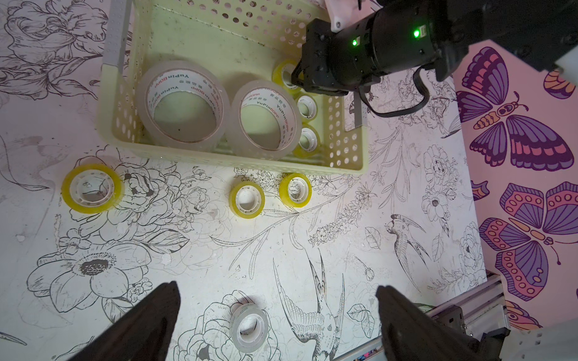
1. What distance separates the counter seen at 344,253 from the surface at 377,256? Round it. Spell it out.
eight centimetres
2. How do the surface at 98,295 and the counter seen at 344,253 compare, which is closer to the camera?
the surface at 98,295
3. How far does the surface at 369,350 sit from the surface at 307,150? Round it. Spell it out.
thirty-three centimetres
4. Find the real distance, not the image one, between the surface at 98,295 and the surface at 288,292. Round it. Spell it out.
twenty-two centimetres
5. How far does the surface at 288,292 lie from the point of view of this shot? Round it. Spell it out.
thirty-one centimetres
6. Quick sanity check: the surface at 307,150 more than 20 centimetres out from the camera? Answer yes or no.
yes
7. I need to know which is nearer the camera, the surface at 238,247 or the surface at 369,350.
the surface at 238,247
